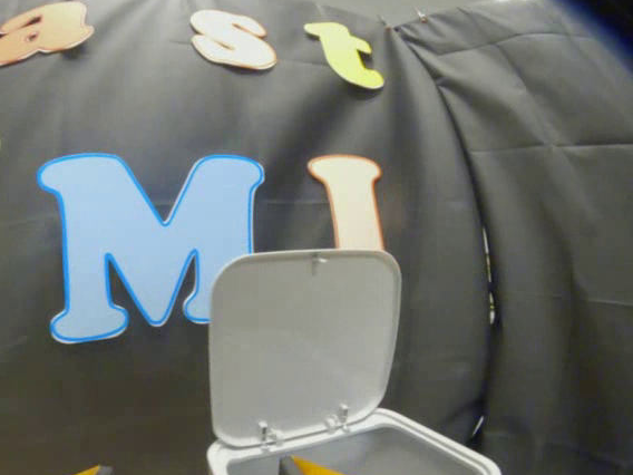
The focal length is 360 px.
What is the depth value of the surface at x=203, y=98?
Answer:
62.5 centimetres
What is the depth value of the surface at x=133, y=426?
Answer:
41.3 centimetres
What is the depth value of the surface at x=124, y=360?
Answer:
43.5 centimetres
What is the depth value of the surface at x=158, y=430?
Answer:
43.3 centimetres
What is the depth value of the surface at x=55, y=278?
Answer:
40.7 centimetres
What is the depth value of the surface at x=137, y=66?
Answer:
57.3 centimetres
